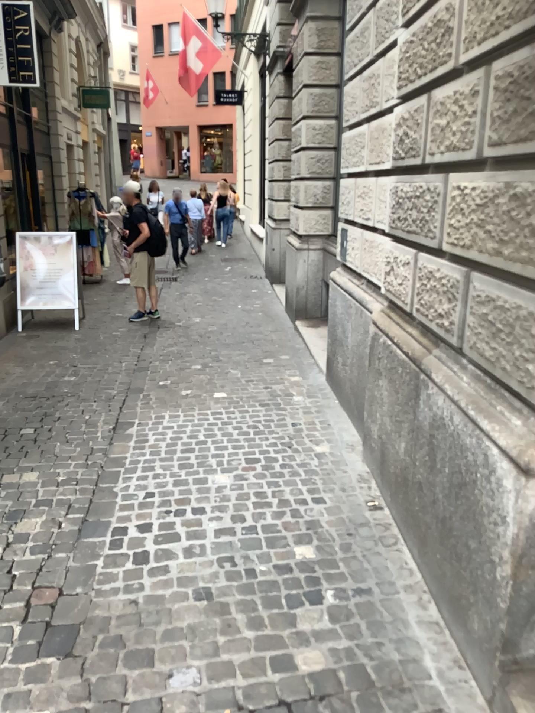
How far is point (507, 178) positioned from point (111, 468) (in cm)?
255

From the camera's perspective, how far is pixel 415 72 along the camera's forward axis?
8.14 ft

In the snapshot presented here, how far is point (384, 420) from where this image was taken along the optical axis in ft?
9.77

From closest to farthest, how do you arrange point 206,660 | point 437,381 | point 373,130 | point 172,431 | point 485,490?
point 485,490
point 206,660
point 437,381
point 373,130
point 172,431

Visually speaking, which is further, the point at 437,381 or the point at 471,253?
the point at 437,381

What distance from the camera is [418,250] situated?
2506 millimetres

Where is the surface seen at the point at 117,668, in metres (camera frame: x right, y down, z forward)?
(-0.48, 1.04, 1.90)

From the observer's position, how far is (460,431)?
1.95 metres

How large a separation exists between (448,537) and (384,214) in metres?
1.75

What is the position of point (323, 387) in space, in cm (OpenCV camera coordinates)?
(45, 31, 467)

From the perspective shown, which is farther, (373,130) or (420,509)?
(373,130)

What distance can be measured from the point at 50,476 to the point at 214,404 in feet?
4.58

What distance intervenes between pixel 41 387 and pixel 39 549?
2.37 metres

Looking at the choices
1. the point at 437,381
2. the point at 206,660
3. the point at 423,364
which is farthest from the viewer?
the point at 423,364

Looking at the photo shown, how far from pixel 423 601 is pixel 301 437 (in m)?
1.63

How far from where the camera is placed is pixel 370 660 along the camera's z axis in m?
1.91

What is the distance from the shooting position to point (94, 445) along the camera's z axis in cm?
362

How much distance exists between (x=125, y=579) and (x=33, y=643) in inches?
16.6

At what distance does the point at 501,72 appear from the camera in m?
1.67

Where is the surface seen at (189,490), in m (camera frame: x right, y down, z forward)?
(-0.40, 0.74, 3.05)

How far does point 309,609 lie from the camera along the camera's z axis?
2.16 metres

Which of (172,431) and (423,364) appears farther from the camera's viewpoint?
(172,431)

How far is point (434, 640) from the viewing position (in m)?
1.98
